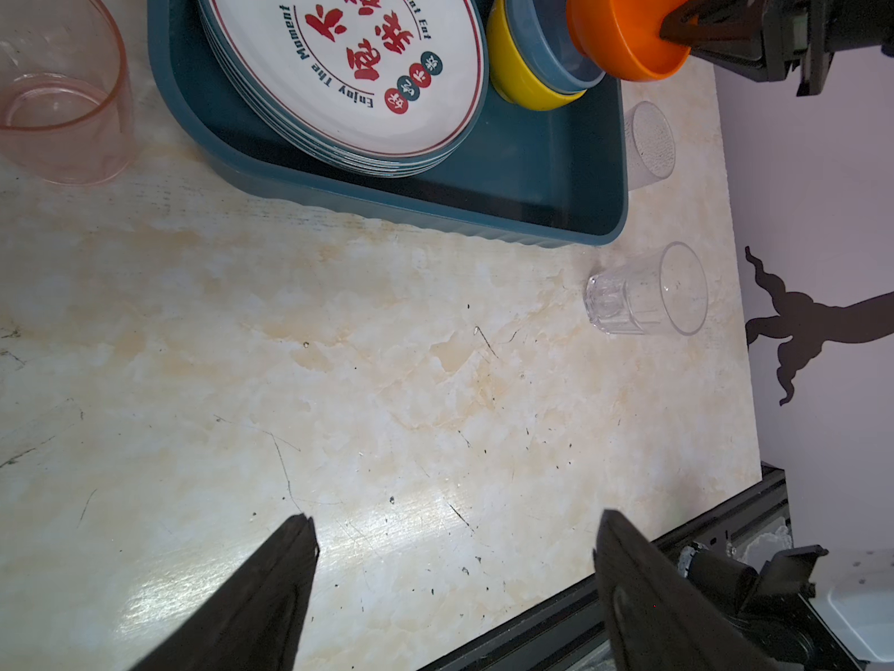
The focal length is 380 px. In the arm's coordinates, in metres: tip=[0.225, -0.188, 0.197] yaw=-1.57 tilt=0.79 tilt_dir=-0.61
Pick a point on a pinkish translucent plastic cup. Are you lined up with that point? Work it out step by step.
Pinkish translucent plastic cup: at (17, 68)
Going straight down, the gripper lands at: (306, 441)
Offset right in the picture: about -0.158 m
Offset up in the picture: about 0.190 m
Picture right, in the arm's axes = (cos(yaw), sin(yaw)) = (cos(-1.57), sin(-1.57)) = (0.001, -1.000)
Picture up, in the arm's axes = (-sin(yaw), cos(yaw)) = (1.000, 0.001)
Move = offset right * picture right + offset up * picture up = -0.158 * (0.001, -1.000) + 0.190 * (1.000, 0.001) = (0.190, 0.158) m
New position = tip + move = (0.225, -0.188) + (0.190, 0.158) = (0.415, -0.030) m
Distance to move = sqrt(0.190^2 + 0.158^2) = 0.247 m
Lined up (within 0.02 m)? 0.247 >= 0.02, so no
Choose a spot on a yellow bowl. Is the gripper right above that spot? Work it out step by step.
Yellow bowl: at (515, 82)
Going straight down, the gripper lands at: (306, 441)
Offset right in the picture: about 0.144 m
Offset up in the picture: about 0.275 m
Picture right, in the arm's axes = (cos(yaw), sin(yaw)) = (cos(-1.57), sin(-1.57)) = (0.001, -1.000)
Picture up, in the arm's axes = (-sin(yaw), cos(yaw)) = (1.000, 0.001)
Move = offset right * picture right + offset up * picture up = 0.144 * (0.001, -1.000) + 0.275 * (1.000, 0.001) = (0.275, -0.144) m
New position = tip + move = (0.225, -0.188) + (0.275, -0.144) = (0.500, -0.332) m
Distance to move = sqrt(0.275^2 + (-0.144)^2) = 0.310 m
Lined up (within 0.02 m)? 0.310 >= 0.02, so no
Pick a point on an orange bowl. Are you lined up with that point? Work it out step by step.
Orange bowl: at (612, 26)
Going straight down, the gripper lands at: (306, 441)
Offset right in the picture: about 0.148 m
Offset up in the picture: about 0.250 m
Picture right, in the arm's axes = (cos(yaw), sin(yaw)) = (cos(-1.57), sin(-1.57)) = (0.001, -1.000)
Picture up, in the arm's axes = (-sin(yaw), cos(yaw)) = (1.000, 0.001)
Move = offset right * picture right + offset up * picture up = 0.148 * (0.001, -1.000) + 0.250 * (1.000, 0.001) = (0.250, -0.148) m
New position = tip + move = (0.225, -0.188) + (0.250, -0.148) = (0.475, -0.336) m
Distance to move = sqrt(0.250^2 + (-0.148)^2) = 0.291 m
Lined up (within 0.02 m)? 0.291 >= 0.02, so no
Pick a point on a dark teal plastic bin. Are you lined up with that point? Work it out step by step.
Dark teal plastic bin: at (530, 184)
Going straight down, the gripper lands at: (306, 441)
Offset right in the picture: about 0.201 m
Offset up in the picture: about 0.223 m
Picture right, in the arm's axes = (cos(yaw), sin(yaw)) = (cos(-1.57), sin(-1.57)) = (0.001, -1.000)
Picture up, in the arm's axes = (-sin(yaw), cos(yaw)) = (1.000, 0.001)
Move = offset right * picture right + offset up * picture up = 0.201 * (0.001, -1.000) + 0.223 * (1.000, 0.001) = (0.223, -0.201) m
New position = tip + move = (0.225, -0.188) + (0.223, -0.201) = (0.448, -0.389) m
Distance to move = sqrt(0.223^2 + (-0.201)^2) = 0.300 m
Lined up (within 0.02 m)? 0.300 >= 0.02, so no
